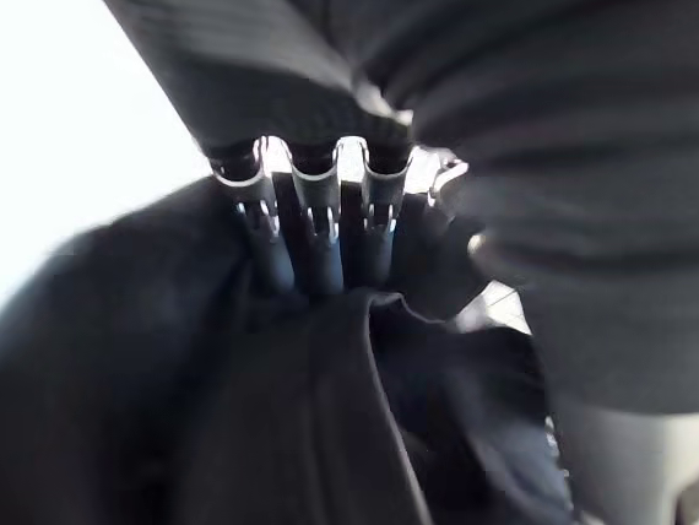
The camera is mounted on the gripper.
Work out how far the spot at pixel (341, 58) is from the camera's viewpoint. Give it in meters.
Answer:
0.068 meters
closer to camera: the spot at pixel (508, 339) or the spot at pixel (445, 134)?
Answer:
the spot at pixel (445, 134)
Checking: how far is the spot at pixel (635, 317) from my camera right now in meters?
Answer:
0.062 meters
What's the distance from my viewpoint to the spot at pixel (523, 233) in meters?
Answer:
0.069 meters
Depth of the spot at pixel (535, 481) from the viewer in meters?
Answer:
0.127 meters
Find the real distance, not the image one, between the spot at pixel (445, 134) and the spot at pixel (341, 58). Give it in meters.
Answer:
0.022 meters
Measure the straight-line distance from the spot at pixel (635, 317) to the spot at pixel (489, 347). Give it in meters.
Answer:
0.100 meters
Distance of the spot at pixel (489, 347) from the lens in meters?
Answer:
0.157 meters
